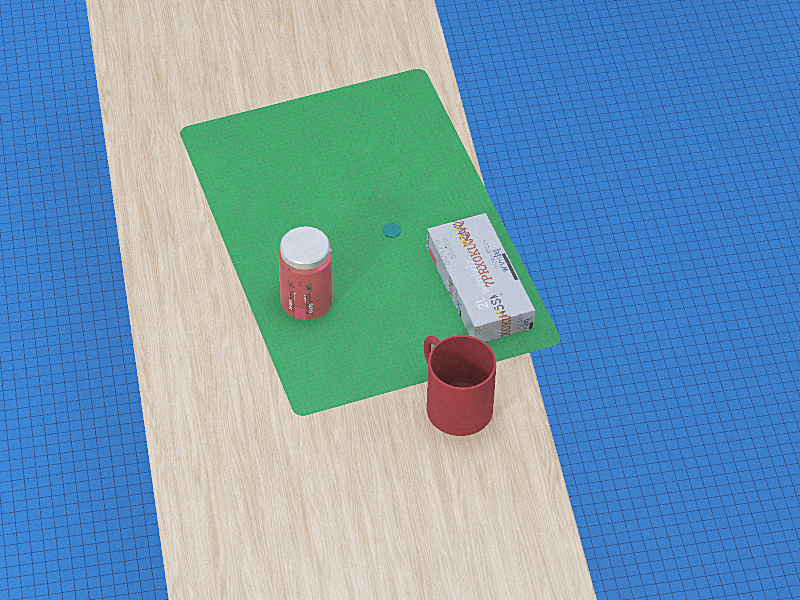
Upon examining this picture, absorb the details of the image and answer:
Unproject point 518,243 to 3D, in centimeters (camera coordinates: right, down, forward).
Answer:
(20.9, -10.0, 414.9)

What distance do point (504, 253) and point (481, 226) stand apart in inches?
2.27

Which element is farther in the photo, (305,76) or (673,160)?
(673,160)

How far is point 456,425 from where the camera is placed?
10.108 feet

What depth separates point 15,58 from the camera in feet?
14.504

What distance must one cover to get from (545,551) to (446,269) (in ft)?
1.479

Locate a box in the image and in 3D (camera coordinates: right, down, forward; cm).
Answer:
(480, 278), at (11.0, -2.9, 321.5)

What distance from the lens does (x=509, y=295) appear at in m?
3.197

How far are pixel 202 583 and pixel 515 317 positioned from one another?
57.1 cm

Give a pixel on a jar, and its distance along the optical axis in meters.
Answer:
[305,273], 3.134 meters

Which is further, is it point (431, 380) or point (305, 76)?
point (305, 76)

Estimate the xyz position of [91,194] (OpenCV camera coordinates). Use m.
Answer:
(-0.553, -0.189, 4.210)

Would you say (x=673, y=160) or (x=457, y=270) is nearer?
(x=457, y=270)

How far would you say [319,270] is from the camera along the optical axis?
10.296 feet

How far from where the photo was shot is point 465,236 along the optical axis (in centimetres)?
326.2

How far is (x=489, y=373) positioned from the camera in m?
3.094

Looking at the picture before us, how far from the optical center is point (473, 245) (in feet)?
10.669

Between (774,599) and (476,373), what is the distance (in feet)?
2.752

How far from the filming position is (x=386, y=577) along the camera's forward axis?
296.1 cm
